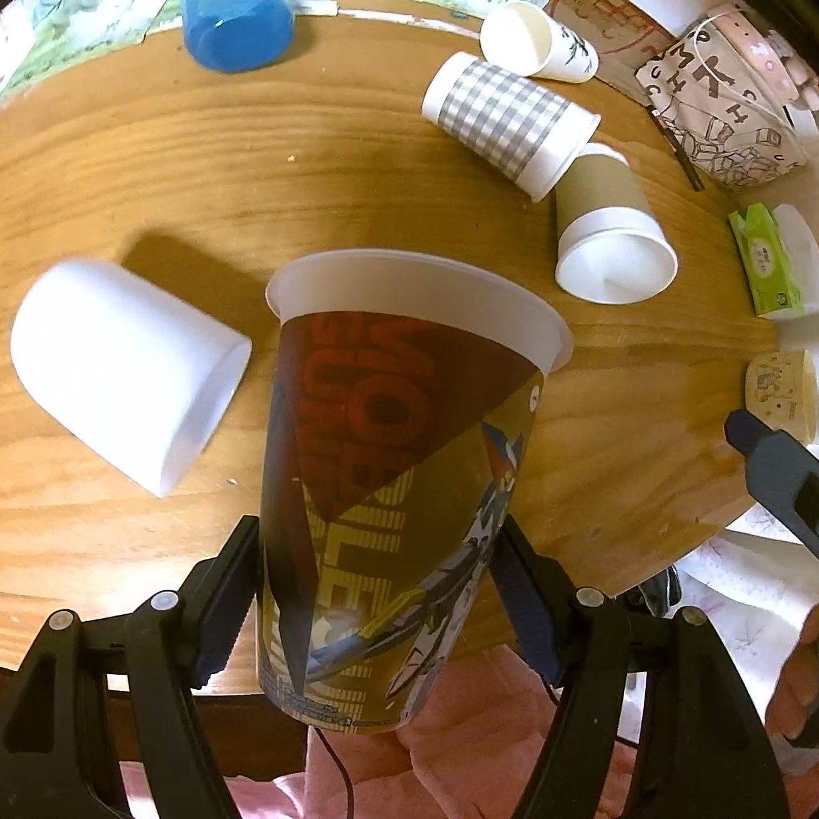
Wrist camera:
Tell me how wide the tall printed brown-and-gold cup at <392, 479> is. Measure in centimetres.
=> Approximately 5.8 cm
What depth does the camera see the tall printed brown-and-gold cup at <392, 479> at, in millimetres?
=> Approximately 72 mm
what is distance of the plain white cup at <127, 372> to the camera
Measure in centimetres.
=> Approximately 10.2 cm
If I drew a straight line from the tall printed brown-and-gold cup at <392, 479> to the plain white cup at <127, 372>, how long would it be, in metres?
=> Approximately 0.089 m
